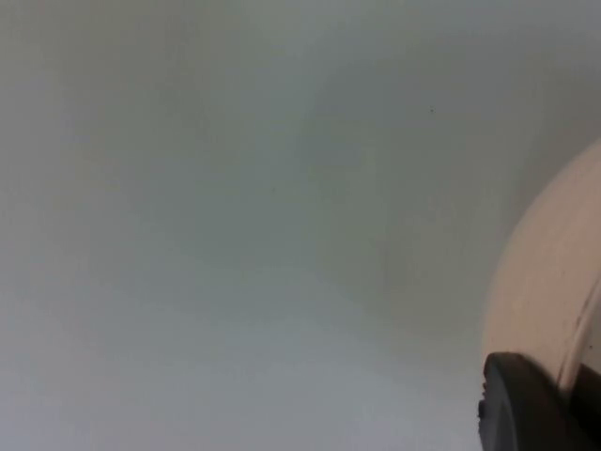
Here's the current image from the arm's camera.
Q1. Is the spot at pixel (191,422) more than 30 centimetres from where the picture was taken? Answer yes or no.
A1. No

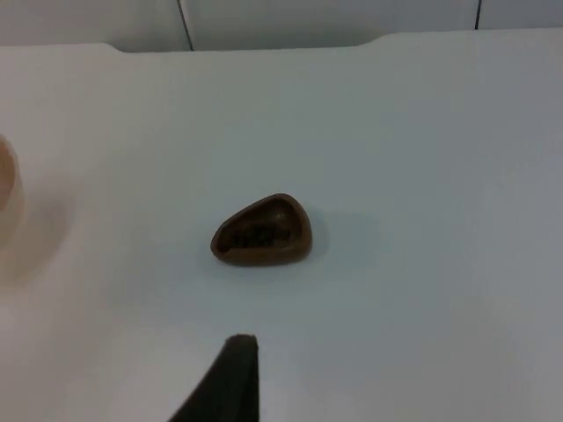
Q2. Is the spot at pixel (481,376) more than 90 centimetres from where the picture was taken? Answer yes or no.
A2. No

